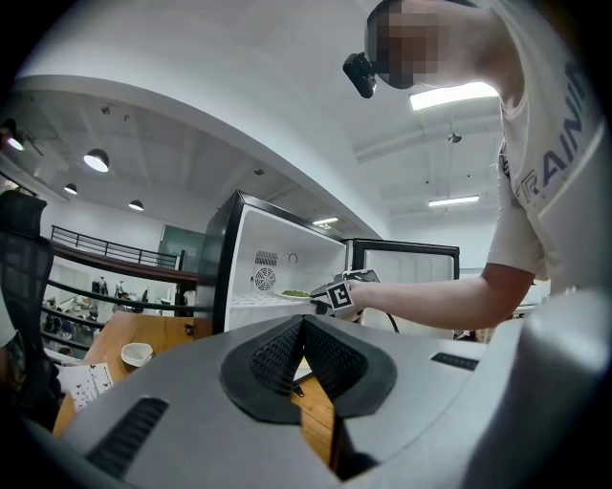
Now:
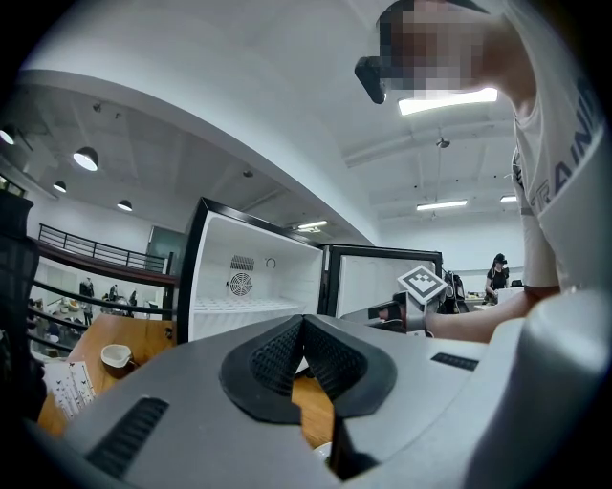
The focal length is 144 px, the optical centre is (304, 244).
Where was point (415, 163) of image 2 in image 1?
[427, 158]
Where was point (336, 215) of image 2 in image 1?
[348, 211]
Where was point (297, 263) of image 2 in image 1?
[321, 258]
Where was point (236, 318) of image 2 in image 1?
[260, 313]
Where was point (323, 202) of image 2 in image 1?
[335, 199]
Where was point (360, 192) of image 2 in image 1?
[371, 188]
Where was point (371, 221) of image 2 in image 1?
[382, 217]
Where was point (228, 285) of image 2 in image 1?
[252, 280]
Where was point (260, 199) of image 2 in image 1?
[271, 196]
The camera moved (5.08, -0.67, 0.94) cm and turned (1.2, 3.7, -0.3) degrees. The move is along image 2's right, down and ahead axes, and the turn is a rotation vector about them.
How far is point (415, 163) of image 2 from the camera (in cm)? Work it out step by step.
Same point in image 1: (427, 158)
Lens distortion: too large to triangulate
Estimated depth ~ 234.1 cm
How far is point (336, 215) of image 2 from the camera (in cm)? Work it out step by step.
Same point in image 1: (348, 211)
Lens distortion: small
Corrected for the turn = (348, 211) rotated by (-1.2, -3.7, 0.3) degrees = (338, 215)
Parallax in x = 338 - 336 = 2 px, too small to triangulate
Estimated depth ~ 271.7 cm
